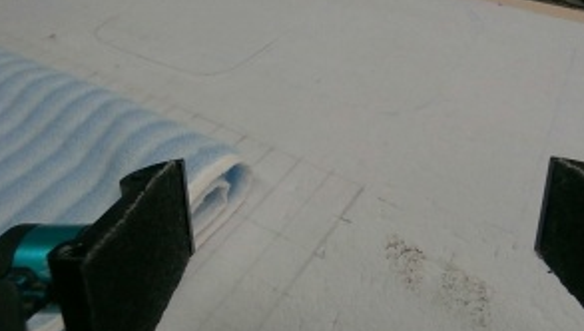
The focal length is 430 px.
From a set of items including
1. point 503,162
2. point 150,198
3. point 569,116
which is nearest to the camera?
point 150,198

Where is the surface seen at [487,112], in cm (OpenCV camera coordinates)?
(12.1, -3.3, 26.1)

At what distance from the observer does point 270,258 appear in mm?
194

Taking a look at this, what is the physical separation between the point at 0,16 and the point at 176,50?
181mm

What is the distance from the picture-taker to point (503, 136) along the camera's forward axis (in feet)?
0.800

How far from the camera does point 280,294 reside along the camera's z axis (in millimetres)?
181

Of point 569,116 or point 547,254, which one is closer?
point 547,254

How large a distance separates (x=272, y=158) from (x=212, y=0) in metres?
0.224

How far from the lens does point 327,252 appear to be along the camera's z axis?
194 millimetres

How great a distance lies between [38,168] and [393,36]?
0.258m

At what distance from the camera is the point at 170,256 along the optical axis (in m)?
0.093

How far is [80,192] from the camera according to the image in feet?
0.749

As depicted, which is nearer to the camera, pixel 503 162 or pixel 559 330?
pixel 559 330

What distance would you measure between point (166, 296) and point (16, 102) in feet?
0.838

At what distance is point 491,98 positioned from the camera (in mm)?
271

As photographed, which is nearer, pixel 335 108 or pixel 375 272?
pixel 375 272

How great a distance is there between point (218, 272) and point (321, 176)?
74mm

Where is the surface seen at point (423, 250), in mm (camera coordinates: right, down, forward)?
(59, 38, 191)

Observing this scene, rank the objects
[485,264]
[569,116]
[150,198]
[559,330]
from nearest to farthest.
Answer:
[150,198] → [559,330] → [485,264] → [569,116]

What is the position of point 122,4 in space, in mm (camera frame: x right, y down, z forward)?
(-153, -146, 402)

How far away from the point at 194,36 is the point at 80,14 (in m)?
0.117

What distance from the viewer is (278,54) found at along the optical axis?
0.323 meters

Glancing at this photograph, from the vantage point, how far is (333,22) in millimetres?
357
